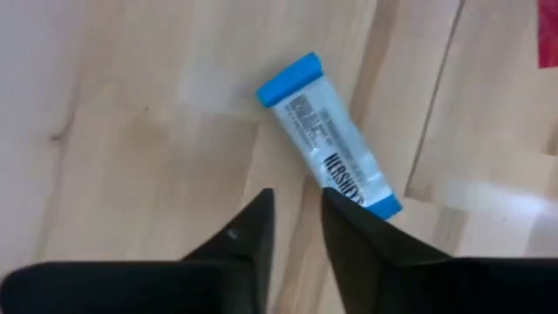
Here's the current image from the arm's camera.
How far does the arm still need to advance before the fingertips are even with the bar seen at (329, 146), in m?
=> 0.038
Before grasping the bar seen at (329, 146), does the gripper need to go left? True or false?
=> false
